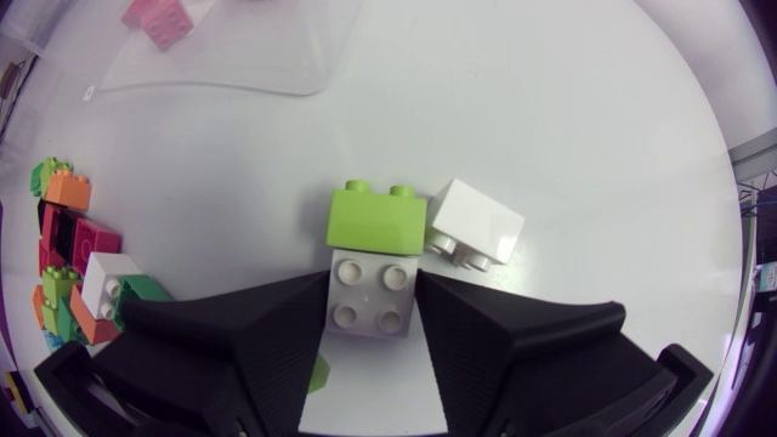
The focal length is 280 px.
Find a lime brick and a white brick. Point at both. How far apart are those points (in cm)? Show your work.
Lime brick: pixel (378, 219), depth ≈ 8.9 cm
White brick: pixel (476, 225), depth ≈ 9.0 cm
Gap across the image ≈ 3.4 cm
Depth gap = 9.0 − 8.9 = 0.1 cm
Total distance = √(gap across the image² + depth gap²) = √(3.4² + 0.1²) = 3.4 cm
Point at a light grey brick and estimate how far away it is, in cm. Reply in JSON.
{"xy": [370, 295], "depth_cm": 11.2}
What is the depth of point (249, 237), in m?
0.117
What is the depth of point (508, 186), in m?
0.125
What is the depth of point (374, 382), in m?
0.107
